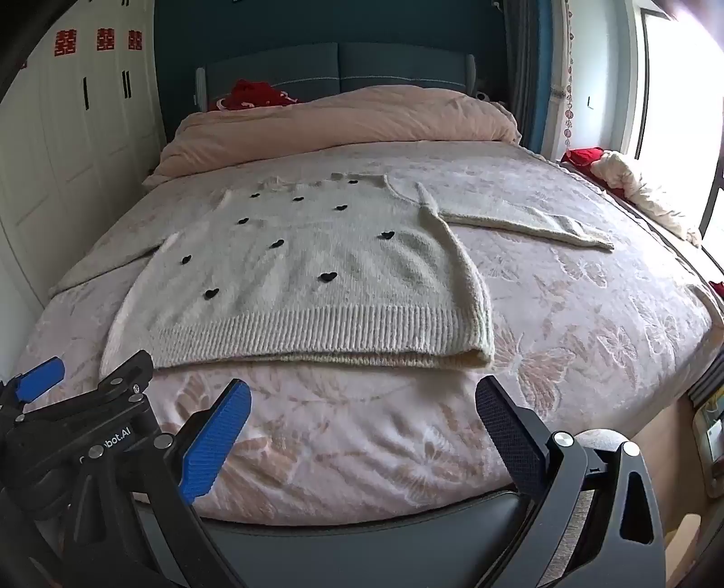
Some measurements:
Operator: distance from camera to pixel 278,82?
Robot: 1331 mm
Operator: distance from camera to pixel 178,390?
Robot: 229 mm
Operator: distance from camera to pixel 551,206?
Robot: 571 mm
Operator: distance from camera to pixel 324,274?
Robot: 341 mm
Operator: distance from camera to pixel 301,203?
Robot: 526 mm
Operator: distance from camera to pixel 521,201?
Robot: 574 mm
